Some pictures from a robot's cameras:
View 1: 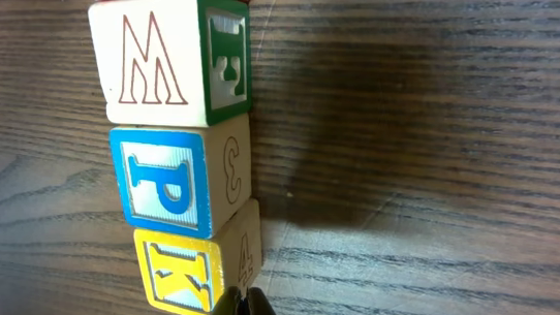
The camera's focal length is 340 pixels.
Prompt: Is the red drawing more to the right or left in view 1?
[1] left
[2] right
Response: 1

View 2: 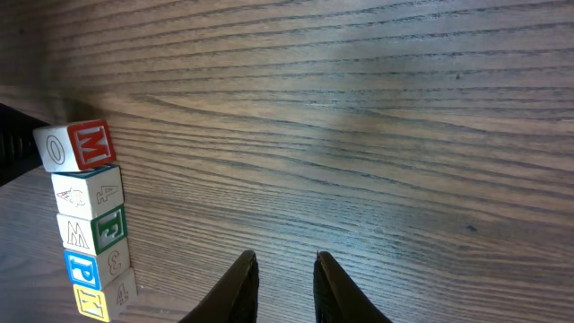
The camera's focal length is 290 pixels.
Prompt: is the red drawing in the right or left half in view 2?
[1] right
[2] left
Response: 2

